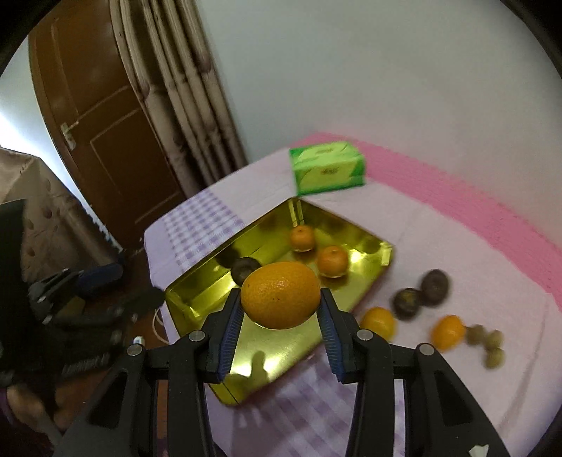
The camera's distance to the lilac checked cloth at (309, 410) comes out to 16 cm.
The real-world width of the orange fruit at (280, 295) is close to 4 cm.
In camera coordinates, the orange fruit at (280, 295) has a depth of 10 cm.
